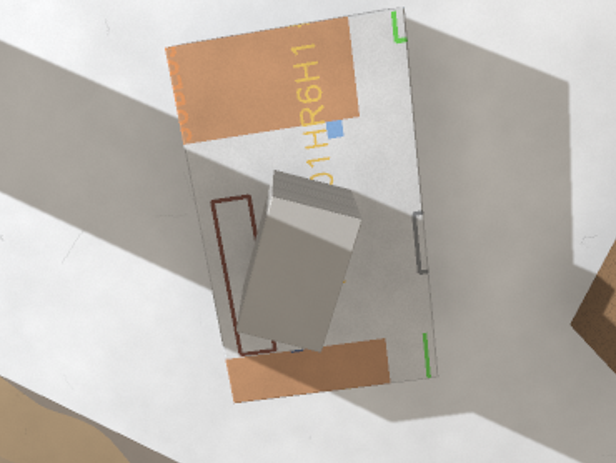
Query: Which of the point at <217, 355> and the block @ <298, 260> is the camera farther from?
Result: The farther one is the point at <217, 355>.
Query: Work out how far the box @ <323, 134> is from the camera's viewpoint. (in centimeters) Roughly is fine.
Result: Maybe 29 centimeters.
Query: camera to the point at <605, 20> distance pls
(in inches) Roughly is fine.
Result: Its depth is about 13 inches.
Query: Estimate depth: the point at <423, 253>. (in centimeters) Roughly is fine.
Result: Around 31 centimeters.
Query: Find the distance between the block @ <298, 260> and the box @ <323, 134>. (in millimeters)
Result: Approximately 61 millimeters.
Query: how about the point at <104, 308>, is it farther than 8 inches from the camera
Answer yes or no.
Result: yes
